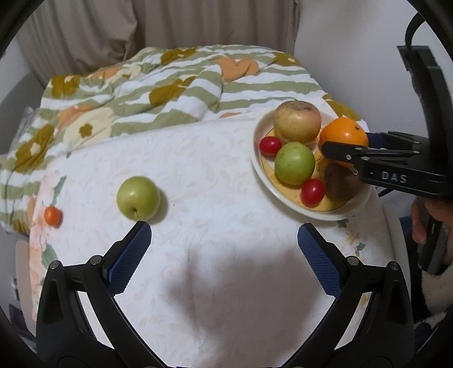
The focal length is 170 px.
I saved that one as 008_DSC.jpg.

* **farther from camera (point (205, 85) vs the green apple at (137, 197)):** point (205, 85)
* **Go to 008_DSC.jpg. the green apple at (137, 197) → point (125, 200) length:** 1.6 cm
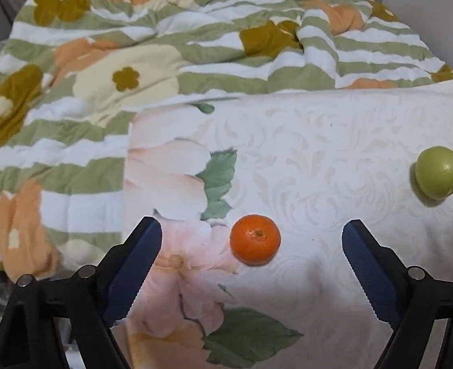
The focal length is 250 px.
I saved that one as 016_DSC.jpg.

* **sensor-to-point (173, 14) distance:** 62.0 cm
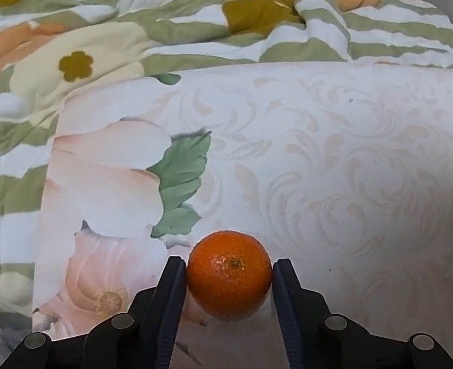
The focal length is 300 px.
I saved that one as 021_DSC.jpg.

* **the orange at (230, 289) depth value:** 10.8 cm
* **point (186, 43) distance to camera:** 52.3 cm
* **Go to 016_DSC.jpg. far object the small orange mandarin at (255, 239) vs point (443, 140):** point (443, 140)
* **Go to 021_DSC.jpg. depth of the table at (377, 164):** 17.2 cm
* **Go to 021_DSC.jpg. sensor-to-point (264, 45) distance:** 49.0 cm
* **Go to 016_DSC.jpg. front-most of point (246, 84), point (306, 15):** point (246, 84)
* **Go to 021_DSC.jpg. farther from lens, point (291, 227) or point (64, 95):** point (64, 95)
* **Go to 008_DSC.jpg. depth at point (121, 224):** 19.7 cm
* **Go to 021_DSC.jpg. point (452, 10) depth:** 75.1 cm
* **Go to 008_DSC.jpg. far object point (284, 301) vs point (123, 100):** point (123, 100)
